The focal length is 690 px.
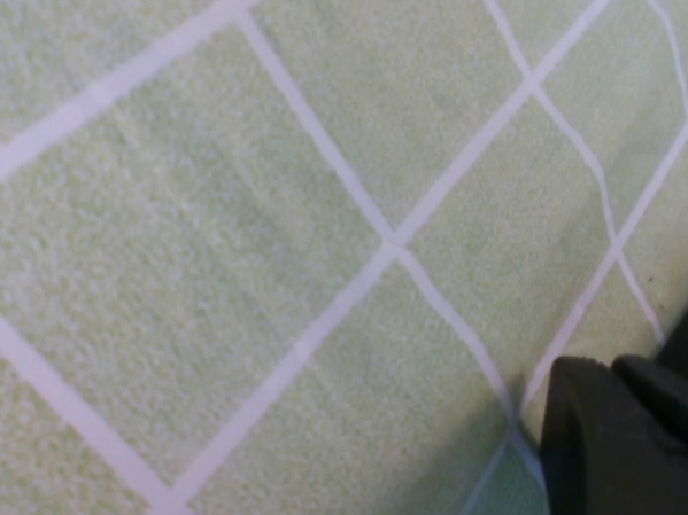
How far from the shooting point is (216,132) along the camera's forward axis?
3.46 inches

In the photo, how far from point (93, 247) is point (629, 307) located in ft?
0.361

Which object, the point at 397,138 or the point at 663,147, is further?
the point at 663,147

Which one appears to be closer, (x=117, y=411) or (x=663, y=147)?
(x=117, y=411)

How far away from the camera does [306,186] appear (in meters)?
0.096

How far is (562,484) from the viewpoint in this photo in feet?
0.332

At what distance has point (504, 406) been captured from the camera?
0.382 ft

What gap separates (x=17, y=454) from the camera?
71 millimetres

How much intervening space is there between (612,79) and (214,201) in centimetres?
9.7

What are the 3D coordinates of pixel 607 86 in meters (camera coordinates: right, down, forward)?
(0.053, -0.035, 0.144)

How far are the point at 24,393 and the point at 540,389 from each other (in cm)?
8.5

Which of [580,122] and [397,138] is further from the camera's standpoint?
[580,122]

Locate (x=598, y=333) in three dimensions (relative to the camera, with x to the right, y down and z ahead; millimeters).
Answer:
(50, 15, 137)

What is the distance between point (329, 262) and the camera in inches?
3.82

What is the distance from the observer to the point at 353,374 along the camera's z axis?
9.8cm

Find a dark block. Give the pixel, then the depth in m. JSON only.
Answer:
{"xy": [618, 452], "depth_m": 0.083}

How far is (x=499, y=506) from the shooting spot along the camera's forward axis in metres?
0.113

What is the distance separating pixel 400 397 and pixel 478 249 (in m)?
0.029
